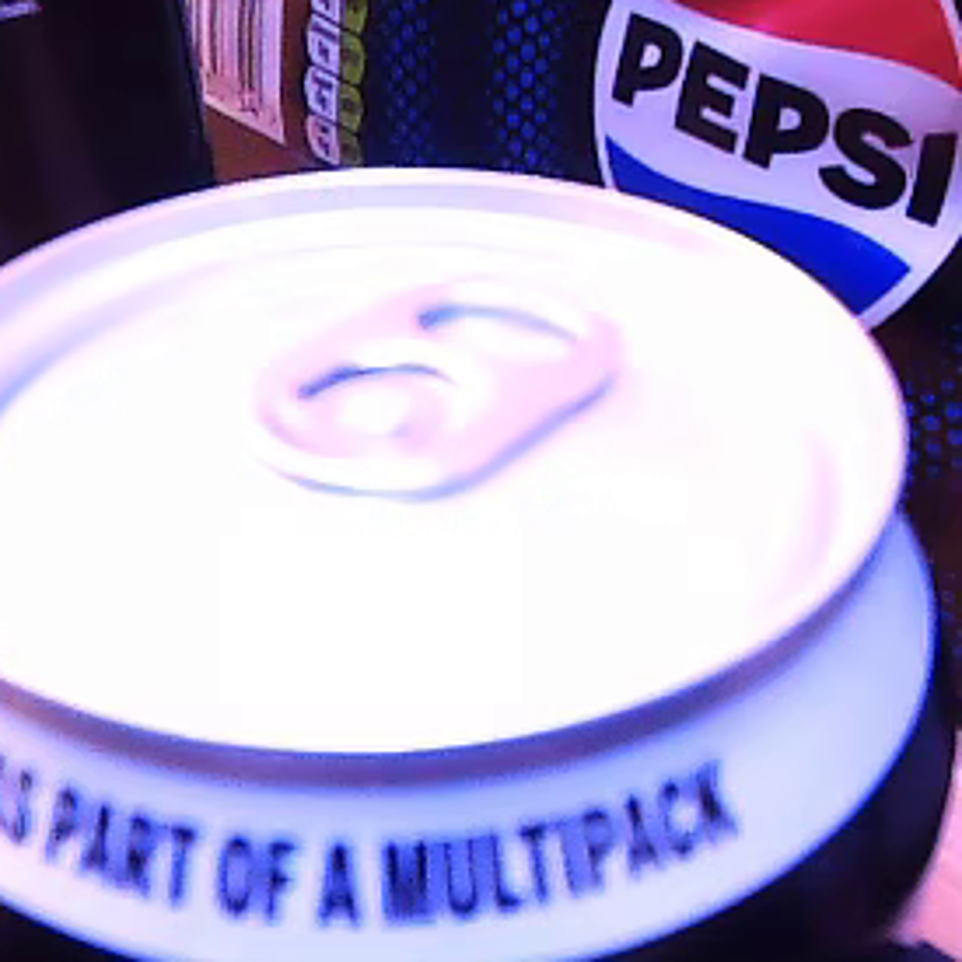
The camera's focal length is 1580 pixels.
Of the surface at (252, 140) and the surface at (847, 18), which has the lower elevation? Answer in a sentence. The surface at (252, 140) is lower.
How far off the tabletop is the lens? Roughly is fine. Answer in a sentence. It's 0.16m up.
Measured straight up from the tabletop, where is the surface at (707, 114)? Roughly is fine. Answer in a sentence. Its height is 0.07m.
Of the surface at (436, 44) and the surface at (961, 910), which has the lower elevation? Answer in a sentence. It's the surface at (961, 910).
